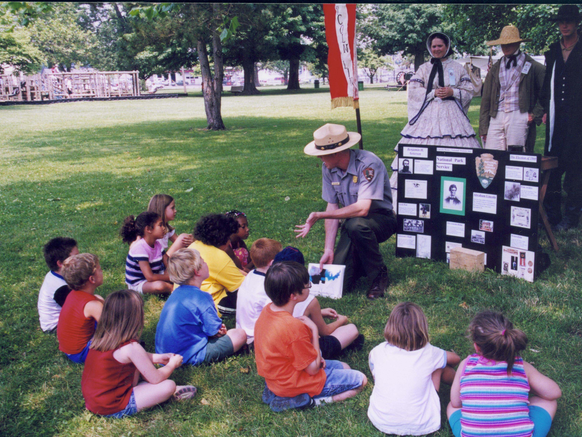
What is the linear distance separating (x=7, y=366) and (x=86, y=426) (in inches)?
42.5

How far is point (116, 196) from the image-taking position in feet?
27.1

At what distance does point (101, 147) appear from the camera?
13981mm

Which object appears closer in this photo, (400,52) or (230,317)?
(230,317)

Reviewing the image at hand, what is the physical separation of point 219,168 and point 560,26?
21.6 feet

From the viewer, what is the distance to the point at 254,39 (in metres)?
18.0

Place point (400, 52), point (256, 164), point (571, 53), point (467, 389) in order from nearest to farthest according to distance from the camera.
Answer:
1. point (467, 389)
2. point (571, 53)
3. point (256, 164)
4. point (400, 52)

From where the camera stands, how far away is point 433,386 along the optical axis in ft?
8.94

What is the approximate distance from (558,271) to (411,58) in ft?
210

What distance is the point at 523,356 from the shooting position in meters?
3.33

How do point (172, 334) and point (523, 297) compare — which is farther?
point (523, 297)

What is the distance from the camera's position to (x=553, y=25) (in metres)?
13.7

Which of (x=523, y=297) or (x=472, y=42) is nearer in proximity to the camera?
(x=523, y=297)

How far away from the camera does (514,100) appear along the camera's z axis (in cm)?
567

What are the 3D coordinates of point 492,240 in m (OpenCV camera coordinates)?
(1.85, 0.20, 4.67)

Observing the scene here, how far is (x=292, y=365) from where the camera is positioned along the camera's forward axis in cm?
283

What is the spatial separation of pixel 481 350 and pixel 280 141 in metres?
11.5

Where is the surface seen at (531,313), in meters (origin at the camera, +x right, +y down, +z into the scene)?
(1.82, 0.72, 3.85)

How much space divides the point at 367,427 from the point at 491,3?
7.46 feet

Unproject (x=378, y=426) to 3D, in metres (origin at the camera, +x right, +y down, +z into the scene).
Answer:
(0.46, 1.10, 2.71)

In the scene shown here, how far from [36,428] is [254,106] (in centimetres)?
2563

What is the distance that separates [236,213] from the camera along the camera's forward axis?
4734 mm

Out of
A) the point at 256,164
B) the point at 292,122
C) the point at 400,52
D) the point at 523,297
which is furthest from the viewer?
the point at 400,52
